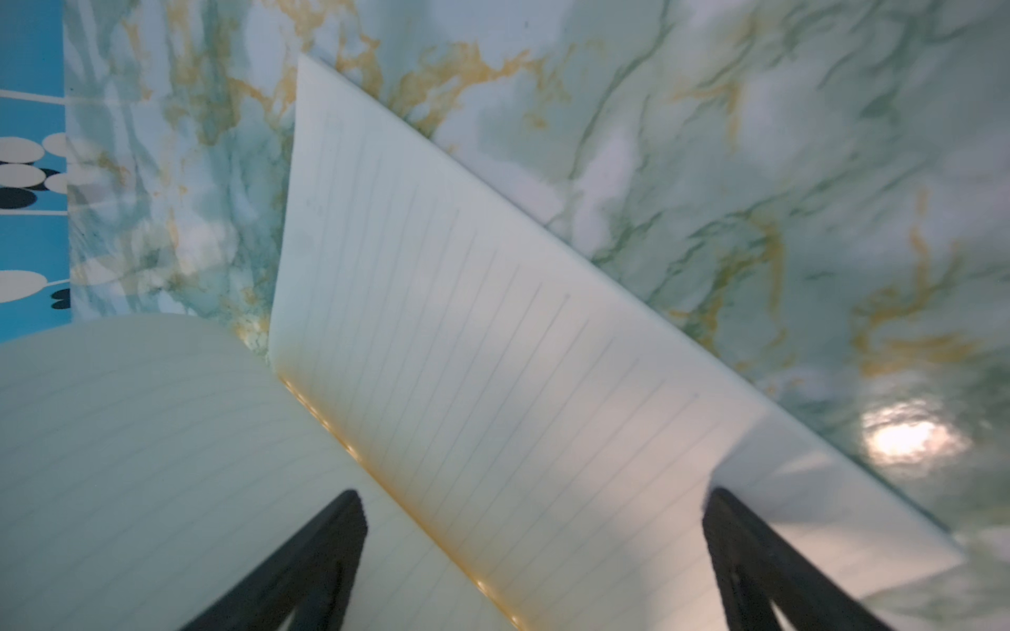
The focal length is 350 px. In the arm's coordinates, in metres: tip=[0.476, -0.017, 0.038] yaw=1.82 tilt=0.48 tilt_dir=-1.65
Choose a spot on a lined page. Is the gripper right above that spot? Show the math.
Lined page: pixel (552, 428)
Going straight down, the gripper lands at: (556, 449)
Offset right in the image ~ -0.001 m
Offset up in the image ~ 0.008 m
Image right, in the arm's axes = (cos(yaw), sin(yaw)) = (cos(1.82), sin(1.82)) = (-0.247, 0.969)
Image up, in the arm's axes = (-sin(yaw), cos(yaw)) = (-0.969, -0.247)
Move = offset right * image right + offset up * image up = -0.001 * (-0.247, 0.969) + 0.008 * (-0.969, -0.247) = (-0.008, -0.003) m
Target = tip + move = (0.476, -0.017) + (-0.008, -0.003) = (0.468, -0.020) m
Length of the move = sqrt((-0.008)**2 + (-0.003)**2) = 0.009 m
Lined up (within 0.02 m)? 0.009 < 0.02, so yes
